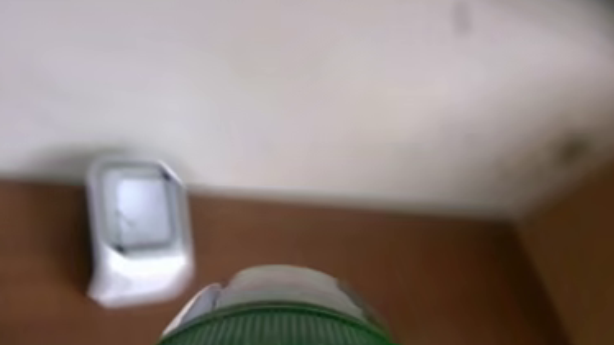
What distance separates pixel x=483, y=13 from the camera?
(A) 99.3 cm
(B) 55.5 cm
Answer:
(B)
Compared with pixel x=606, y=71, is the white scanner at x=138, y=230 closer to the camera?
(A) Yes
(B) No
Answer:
(A)
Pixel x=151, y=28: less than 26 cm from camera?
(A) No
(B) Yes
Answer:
(A)
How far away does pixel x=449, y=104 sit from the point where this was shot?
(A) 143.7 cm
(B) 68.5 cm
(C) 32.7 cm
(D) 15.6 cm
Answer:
(B)
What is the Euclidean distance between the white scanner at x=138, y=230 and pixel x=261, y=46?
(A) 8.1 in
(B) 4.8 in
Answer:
(A)
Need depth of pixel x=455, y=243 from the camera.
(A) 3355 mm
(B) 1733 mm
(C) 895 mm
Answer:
(C)
